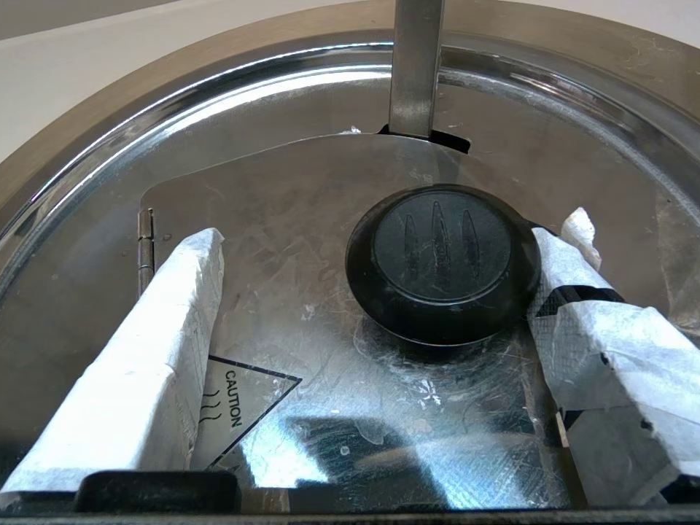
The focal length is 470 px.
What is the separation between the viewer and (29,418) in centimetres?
11.7

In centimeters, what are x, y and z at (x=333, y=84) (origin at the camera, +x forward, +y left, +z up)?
(18.2, 0.7, 6.9)

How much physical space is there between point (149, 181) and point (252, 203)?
41 mm

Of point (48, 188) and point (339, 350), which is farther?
point (48, 188)

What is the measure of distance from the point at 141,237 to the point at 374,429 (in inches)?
3.65

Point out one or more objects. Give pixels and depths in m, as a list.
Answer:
- knob (442, 254): 0.104 m

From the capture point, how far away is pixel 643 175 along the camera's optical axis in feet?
0.45

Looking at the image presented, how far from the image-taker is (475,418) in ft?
0.34

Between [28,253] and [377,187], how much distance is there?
0.12 m

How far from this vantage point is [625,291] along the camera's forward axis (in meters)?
0.12

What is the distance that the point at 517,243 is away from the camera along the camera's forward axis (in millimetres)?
105

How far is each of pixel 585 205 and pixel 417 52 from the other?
6.8cm

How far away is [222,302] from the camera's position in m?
0.13

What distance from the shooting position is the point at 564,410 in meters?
0.10

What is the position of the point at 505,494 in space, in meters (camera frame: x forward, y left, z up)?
(0.095, -0.031, -0.046)

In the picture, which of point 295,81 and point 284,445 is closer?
point 284,445

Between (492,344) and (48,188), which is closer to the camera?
(492,344)

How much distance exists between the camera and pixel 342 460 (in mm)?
102
